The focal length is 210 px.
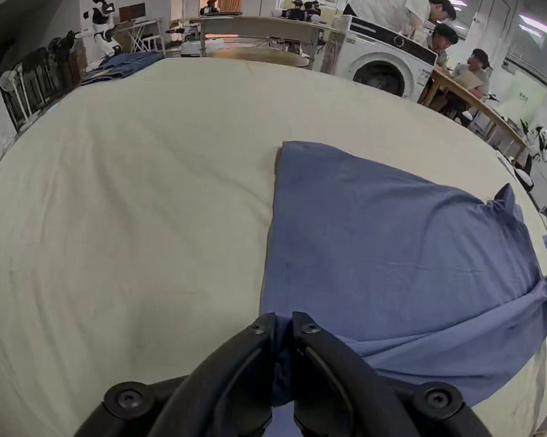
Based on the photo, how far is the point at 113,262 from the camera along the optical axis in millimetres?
151

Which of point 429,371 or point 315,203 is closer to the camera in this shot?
point 429,371

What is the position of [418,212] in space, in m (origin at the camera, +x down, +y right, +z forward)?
(-0.009, 0.182, 0.223)

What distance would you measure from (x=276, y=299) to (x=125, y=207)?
178 millimetres

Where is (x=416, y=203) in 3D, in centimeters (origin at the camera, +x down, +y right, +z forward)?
(-2.1, 18.5, 23.0)

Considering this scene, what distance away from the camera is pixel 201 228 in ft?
0.61

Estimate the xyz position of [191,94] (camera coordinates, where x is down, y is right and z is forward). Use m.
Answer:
(-0.250, -0.166, 0.356)

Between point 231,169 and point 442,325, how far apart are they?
276mm

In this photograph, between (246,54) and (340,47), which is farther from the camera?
(246,54)

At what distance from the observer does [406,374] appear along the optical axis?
11.2 cm

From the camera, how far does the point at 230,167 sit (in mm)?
236

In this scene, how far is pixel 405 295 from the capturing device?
16.5cm

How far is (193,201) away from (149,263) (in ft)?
0.25

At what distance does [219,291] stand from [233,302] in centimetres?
1.4

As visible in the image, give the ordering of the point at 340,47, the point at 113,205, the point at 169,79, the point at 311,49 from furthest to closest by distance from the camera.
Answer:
the point at 311,49, the point at 340,47, the point at 169,79, the point at 113,205

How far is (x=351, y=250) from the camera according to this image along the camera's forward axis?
0.19 metres

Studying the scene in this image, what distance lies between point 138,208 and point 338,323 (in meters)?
0.22

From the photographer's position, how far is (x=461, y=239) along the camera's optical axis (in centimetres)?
20.9

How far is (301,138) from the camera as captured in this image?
29.5cm

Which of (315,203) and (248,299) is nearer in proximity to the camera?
(248,299)

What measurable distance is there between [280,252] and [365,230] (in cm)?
9.3

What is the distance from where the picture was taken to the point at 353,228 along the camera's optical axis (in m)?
0.20

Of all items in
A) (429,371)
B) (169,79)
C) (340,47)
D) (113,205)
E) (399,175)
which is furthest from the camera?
(340,47)
